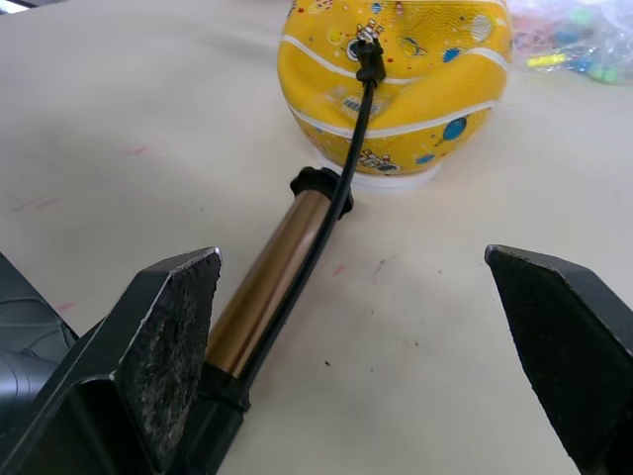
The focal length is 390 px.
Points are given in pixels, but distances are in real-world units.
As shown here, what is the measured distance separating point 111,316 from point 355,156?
191 mm

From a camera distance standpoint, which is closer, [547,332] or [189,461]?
[547,332]

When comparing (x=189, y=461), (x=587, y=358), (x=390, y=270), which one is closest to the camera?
(x=587, y=358)

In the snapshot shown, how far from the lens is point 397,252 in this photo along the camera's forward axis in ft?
0.873

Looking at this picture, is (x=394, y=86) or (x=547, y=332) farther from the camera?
(x=394, y=86)

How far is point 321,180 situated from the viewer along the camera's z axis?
26.3 centimetres

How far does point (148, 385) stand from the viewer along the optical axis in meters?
0.063

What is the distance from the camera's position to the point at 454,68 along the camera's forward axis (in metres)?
0.234

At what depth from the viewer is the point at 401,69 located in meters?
0.262

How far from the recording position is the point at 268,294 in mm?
212

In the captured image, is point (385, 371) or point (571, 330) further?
point (385, 371)

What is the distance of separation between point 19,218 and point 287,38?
24.2 centimetres

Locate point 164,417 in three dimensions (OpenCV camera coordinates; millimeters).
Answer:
(-27, 32, 68)

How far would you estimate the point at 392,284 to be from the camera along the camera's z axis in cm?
24.8

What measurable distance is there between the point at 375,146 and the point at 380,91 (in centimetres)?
3.9

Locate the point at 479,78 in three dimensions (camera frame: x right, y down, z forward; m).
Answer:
(0.100, -0.097, 0.237)

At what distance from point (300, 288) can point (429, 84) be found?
0.146m

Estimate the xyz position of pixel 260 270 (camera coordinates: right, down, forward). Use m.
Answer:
(-0.032, 0.020, 0.223)

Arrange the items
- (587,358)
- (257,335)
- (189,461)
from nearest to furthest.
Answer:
(587,358) < (189,461) < (257,335)

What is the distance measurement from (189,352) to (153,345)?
0.051 feet

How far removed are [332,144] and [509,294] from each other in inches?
8.10

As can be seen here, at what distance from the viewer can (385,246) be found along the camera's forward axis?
0.270 m

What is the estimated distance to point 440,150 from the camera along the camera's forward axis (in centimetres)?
27.2
